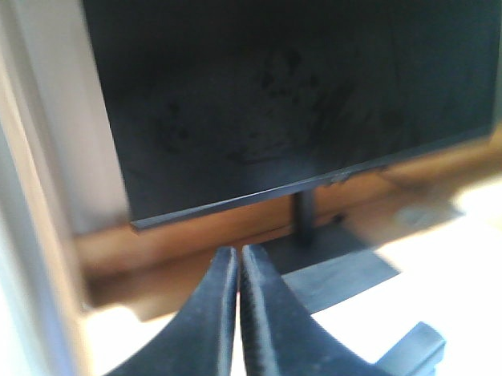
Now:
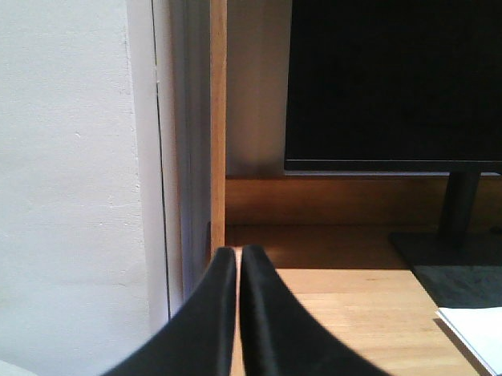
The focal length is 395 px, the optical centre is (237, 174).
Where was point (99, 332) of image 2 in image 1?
out of view
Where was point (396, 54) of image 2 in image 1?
[213, 104]
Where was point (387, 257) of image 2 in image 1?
hidden
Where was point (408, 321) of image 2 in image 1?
hidden
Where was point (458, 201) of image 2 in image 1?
[302, 205]
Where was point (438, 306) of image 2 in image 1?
hidden
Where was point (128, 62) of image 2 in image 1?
out of view
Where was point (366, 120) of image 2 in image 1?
[202, 167]
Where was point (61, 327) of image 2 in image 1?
out of view
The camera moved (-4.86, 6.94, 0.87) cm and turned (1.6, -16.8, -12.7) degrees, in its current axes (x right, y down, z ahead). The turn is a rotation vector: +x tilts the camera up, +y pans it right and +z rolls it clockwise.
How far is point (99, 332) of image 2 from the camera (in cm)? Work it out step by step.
In image 1: out of view, so can't triangulate
Depth by eye ≈ 44.9 cm
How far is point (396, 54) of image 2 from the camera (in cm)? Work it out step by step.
In image 1: (213, 104)
Lens distortion: small
With the camera's turn undone = (213, 104) rotated by (-1.6, 16.8, 12.7) degrees = (345, 123)
Shift in y = 123 - 54 = 69 px
Pixels from centre = 123 - 174 = -51 px
Depth = (focal length * move down - pixels from centre * move ahead) / shift = (395 * 6.94 - (-51) * 0.87) / 69 = (2741.3 - (-44.37)) / 69 = 2785.67 / 69 = 40.4 cm
